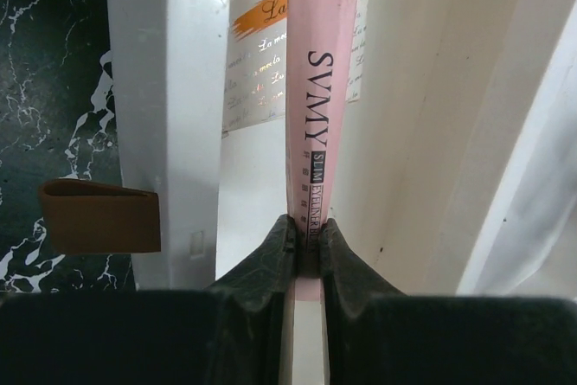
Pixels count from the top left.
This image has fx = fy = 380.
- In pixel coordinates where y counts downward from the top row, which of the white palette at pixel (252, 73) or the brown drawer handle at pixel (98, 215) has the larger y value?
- The brown drawer handle.
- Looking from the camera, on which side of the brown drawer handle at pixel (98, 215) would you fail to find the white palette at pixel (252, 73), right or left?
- Left.
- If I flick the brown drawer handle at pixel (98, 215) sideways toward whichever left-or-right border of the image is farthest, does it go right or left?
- Right.
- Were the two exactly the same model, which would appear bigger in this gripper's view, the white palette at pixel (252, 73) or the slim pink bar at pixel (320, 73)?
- The slim pink bar.
